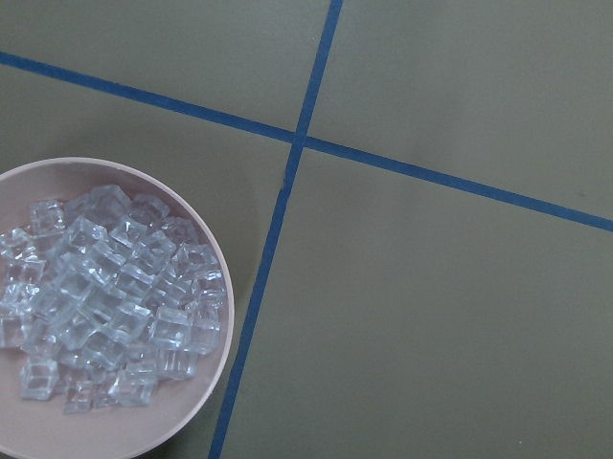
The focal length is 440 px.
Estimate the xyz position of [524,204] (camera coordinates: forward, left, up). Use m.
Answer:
(0.400, -0.196, 0.022)

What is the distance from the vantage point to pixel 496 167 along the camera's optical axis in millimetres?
398

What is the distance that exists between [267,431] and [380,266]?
177 millimetres

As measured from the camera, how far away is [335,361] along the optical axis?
15.48 inches

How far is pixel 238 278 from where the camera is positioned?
0.39m

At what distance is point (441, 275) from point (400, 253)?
4.2 centimetres

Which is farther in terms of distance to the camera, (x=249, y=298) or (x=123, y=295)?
(x=249, y=298)

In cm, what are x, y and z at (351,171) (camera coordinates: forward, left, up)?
(39.1, -3.9, 5.0)

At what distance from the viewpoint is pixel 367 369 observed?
0.40 metres

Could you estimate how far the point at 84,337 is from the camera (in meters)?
0.33

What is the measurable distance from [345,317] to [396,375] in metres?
0.07

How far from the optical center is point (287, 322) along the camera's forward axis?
0.39 meters

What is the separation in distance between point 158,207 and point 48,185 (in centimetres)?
7.5

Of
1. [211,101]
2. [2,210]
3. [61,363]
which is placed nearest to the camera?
[2,210]

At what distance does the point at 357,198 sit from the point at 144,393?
23.4 centimetres

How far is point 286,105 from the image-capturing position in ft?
1.27

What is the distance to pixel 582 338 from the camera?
0.41m

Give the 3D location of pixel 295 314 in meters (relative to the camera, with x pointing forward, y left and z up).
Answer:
(0.390, 0.011, -0.076)

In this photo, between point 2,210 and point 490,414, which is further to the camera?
point 490,414

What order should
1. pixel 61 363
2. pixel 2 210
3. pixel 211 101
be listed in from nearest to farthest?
pixel 2 210 → pixel 61 363 → pixel 211 101

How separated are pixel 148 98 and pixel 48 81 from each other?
8.5 centimetres

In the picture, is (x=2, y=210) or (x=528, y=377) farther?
(x=528, y=377)

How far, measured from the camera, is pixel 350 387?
1.294 feet
